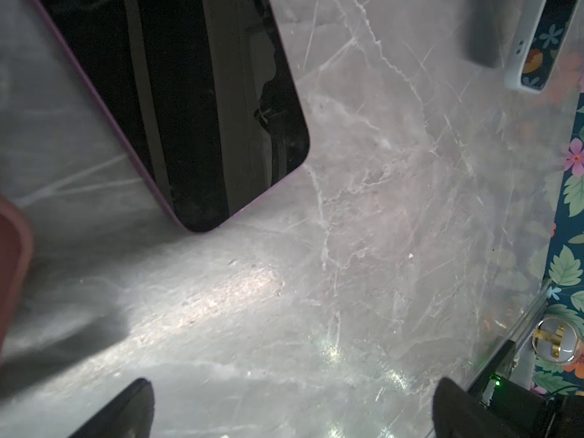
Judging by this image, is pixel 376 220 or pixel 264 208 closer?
pixel 264 208

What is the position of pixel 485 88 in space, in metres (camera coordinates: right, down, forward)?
(0.171, -0.107, 0.254)

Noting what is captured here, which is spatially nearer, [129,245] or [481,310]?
[129,245]

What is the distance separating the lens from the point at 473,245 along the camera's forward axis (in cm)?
30.3

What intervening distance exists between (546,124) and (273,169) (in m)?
0.432

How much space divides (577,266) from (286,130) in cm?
70.3

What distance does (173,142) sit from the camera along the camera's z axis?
0.343 ft

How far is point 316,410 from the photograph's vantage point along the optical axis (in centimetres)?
19.0

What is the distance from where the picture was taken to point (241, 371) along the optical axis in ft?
0.479

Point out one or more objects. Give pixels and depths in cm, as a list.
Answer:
- purple-rimmed slab [186, 83]: 10.4 cm

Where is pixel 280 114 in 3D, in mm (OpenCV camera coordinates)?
(-5, -43, 129)

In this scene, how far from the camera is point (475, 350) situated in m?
0.370

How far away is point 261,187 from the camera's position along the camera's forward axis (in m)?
0.128

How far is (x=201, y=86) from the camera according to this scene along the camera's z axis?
0.354 feet

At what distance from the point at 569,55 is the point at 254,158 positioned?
1.606ft

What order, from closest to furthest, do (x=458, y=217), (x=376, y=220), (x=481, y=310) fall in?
(x=376, y=220)
(x=458, y=217)
(x=481, y=310)

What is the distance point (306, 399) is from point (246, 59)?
0.183 metres

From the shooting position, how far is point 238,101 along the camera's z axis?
11.7 cm
